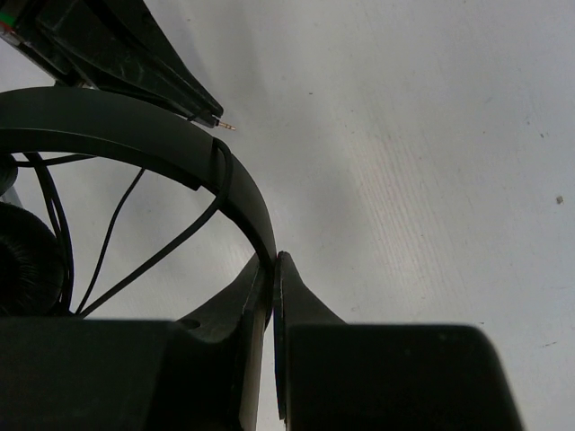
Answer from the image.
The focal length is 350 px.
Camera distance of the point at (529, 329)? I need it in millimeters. 308 millimeters
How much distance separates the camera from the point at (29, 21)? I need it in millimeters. 163 millimeters
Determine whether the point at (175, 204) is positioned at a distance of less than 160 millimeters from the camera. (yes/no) no
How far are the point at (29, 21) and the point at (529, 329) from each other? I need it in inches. 16.2 inches
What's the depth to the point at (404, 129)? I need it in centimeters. 30.3 centimeters
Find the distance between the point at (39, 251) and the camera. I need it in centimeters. 16.8 centimeters
